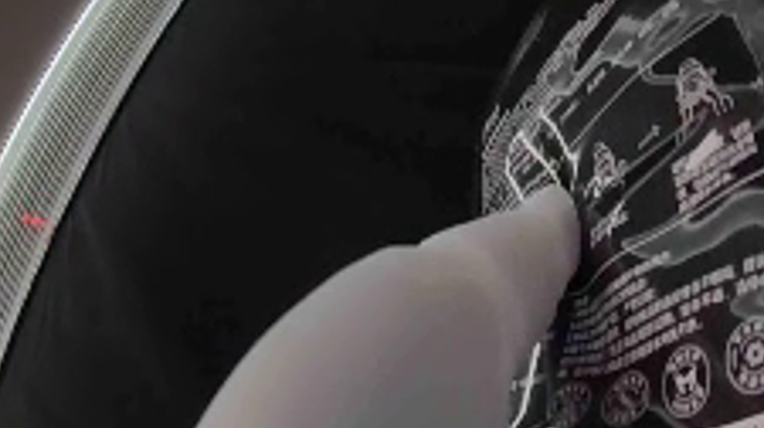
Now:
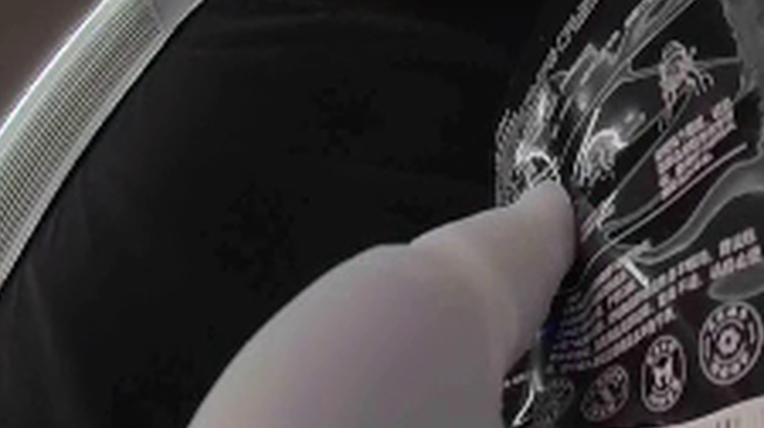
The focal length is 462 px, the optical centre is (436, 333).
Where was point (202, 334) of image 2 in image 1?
[260, 238]
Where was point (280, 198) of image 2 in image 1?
[328, 103]
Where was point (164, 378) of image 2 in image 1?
[225, 285]
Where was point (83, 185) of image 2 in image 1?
[128, 122]
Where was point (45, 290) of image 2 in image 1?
[99, 225]
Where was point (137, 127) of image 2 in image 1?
[178, 60]
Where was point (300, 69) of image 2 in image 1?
out of view
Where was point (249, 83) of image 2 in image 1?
[288, 2]
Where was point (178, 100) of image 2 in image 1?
[217, 28]
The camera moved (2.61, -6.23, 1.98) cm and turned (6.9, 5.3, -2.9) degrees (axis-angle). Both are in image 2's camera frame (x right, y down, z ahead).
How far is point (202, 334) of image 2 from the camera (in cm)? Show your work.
In image 1: (260, 238)
Lens distortion: too large to triangulate
Depth: about 75.7 cm
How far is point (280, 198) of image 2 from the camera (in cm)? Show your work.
In image 1: (328, 103)
Lens distortion: too large to triangulate
Depth: about 85.2 cm
